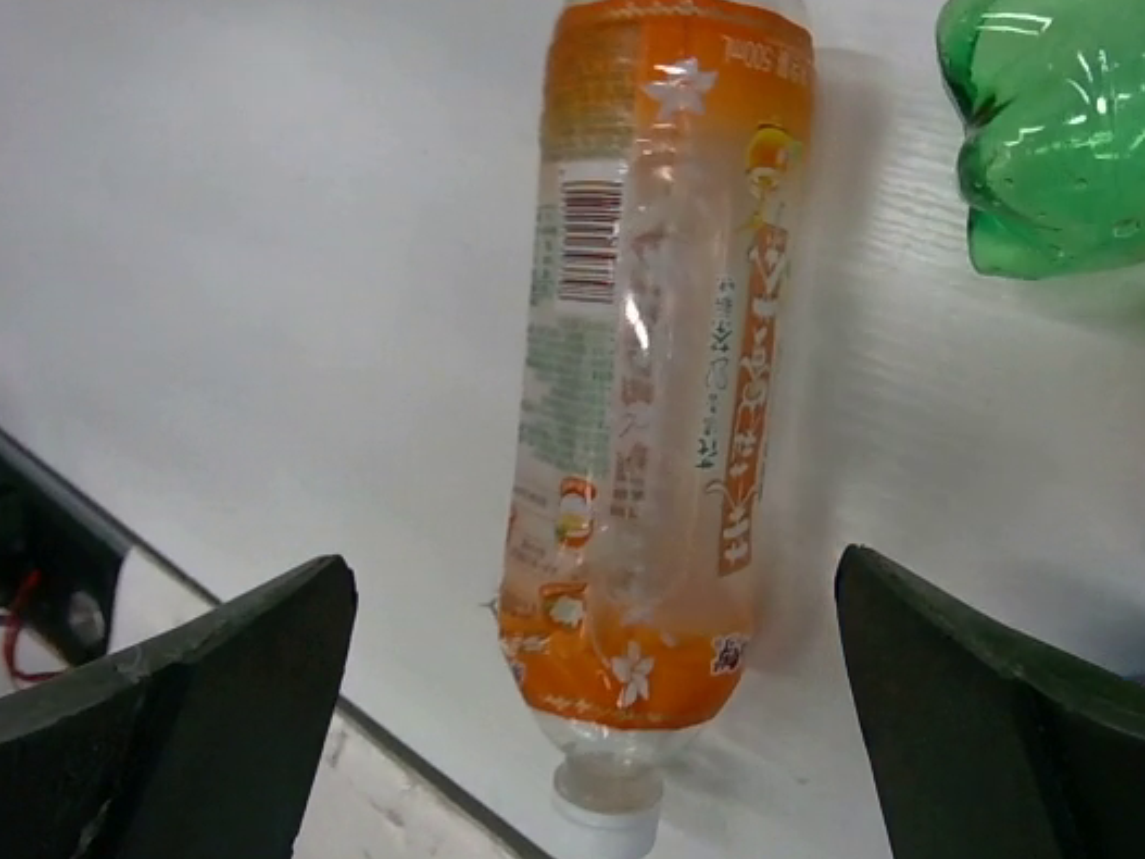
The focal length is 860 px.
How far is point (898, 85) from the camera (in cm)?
21.3
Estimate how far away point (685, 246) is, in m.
0.187
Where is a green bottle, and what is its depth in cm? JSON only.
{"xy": [1128, 72], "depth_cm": 13.8}
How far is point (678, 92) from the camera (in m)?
0.180
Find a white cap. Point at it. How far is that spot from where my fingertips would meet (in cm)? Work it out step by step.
Where the fingertips would meet: at (593, 572), depth ≈ 14.9 cm
White cap: at (611, 825), depth ≈ 22.4 cm
Ahead = object depth − fingertip depth = 22.4 − 14.9 = 7.5 cm
Right of the fingertips ≈ 0.2 cm
Down from the fingertips ≈ 7.6 cm
Total distance = √(ahead² + right² + down²) = √(7.5² + 0.2² + 7.6²) = 10.7 cm
